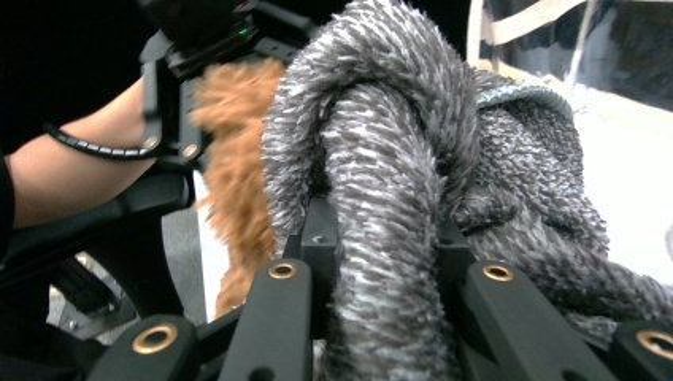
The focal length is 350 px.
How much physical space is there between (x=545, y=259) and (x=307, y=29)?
0.157 m

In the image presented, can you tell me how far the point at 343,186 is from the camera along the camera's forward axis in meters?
0.083

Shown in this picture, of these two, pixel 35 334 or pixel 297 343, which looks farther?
pixel 35 334

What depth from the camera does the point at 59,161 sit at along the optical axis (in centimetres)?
32.9

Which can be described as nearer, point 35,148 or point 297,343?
point 297,343

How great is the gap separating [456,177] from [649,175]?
1.171ft

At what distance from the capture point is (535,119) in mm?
109

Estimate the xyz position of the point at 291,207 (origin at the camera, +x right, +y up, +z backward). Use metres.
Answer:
(-0.012, -0.004, -0.095)

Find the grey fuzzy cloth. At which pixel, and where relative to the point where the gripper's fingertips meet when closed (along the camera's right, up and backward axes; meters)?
(388,183), offset (0.003, 0.010, 0.034)

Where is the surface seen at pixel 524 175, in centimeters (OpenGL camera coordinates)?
(5.4, 0.5, -9.7)

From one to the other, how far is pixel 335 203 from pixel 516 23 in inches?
15.74

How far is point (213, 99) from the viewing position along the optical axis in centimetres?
16.5

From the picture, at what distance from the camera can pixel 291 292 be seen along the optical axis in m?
0.065

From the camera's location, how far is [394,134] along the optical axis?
0.080 meters

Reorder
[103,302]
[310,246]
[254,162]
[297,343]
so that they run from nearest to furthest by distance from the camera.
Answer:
[297,343] → [310,246] → [254,162] → [103,302]

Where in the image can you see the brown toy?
(235, 159)

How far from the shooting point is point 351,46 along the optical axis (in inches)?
3.11

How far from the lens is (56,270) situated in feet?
4.025

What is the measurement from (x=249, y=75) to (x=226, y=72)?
1.3 cm
